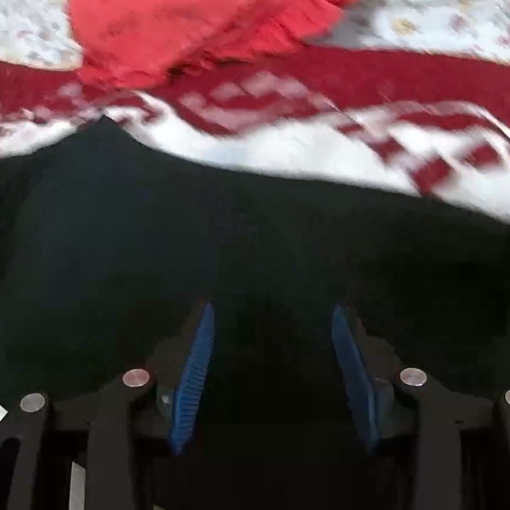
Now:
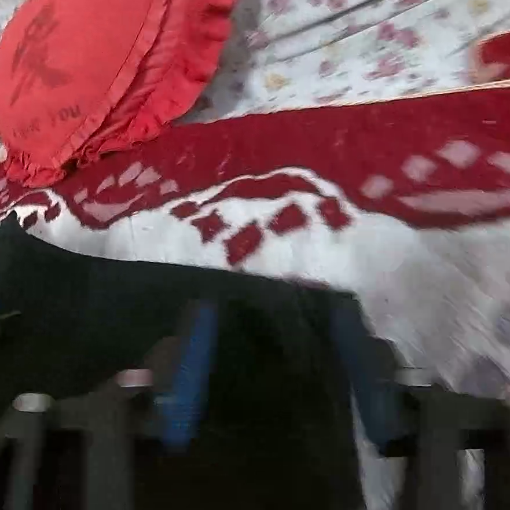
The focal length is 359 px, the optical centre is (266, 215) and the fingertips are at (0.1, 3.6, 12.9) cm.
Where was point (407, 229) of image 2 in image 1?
out of view
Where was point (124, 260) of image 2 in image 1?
[276, 176]
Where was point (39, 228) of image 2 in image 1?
[136, 133]
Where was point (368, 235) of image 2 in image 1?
out of view
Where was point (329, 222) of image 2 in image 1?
out of view
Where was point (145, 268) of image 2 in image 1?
[311, 188]
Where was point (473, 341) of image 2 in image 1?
out of view
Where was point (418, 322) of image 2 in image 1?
out of view
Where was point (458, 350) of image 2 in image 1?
out of view
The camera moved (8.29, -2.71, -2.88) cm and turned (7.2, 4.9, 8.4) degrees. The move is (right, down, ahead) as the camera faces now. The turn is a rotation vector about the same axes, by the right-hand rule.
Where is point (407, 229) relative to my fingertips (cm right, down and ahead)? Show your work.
Match in image 1: out of view, so can't triangulate
Depth by eye ≈ 16.9 cm
Right of the camera ≈ 7.0 cm
Down from the camera ≈ 0.7 cm
Offset = (right, down, depth) − fingertips = (7.0, 0.7, 16.9) − (0.1, 3.6, 12.9) = (6.9, -2.9, 4.0) cm
Would closing now pinch that exact spot? no
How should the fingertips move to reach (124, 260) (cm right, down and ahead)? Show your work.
Match in image 1: (276, 176)
Lens distortion: too large to triangulate
Depth by eye ≈ 21.2 cm
Right of the camera ≈ -9.0 cm
Down from the camera ≈ 2.8 cm
Offset = (right, down, depth) − fingertips = (-9.0, 2.8, 21.2) − (0.1, 3.6, 12.9) = (-9.1, -0.8, 8.3) cm
Would closing now pinch that exact spot? no
